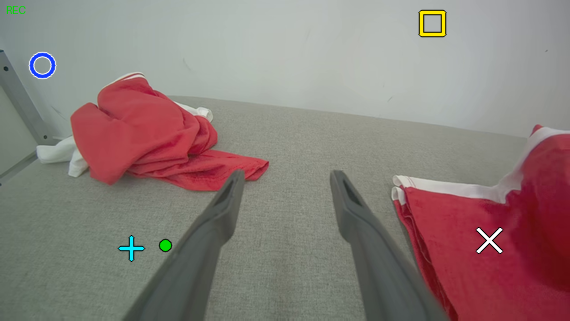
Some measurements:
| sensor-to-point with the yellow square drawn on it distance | 19.9 inches. |
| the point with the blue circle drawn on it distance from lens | 22.8 inches. |
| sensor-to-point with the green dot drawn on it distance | 7.5 inches. |
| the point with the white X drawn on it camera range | 8.2 inches. |
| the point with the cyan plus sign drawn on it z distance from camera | 7.3 inches. |
